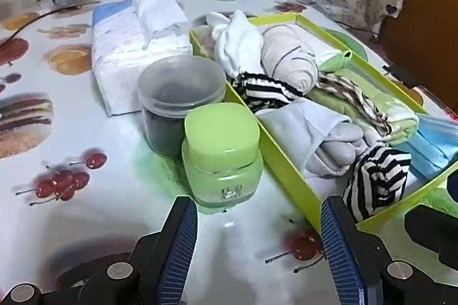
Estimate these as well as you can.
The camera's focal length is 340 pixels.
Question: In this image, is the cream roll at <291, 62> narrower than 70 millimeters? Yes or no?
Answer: Yes

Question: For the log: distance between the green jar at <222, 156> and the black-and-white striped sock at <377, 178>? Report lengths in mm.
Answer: 110 millimeters

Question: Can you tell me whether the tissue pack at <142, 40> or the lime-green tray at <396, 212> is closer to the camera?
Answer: The lime-green tray

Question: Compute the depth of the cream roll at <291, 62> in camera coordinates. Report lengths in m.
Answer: 0.299 meters

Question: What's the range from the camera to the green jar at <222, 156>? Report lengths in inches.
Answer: 8.1 inches

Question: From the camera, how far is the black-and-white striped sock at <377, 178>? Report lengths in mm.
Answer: 228 millimeters

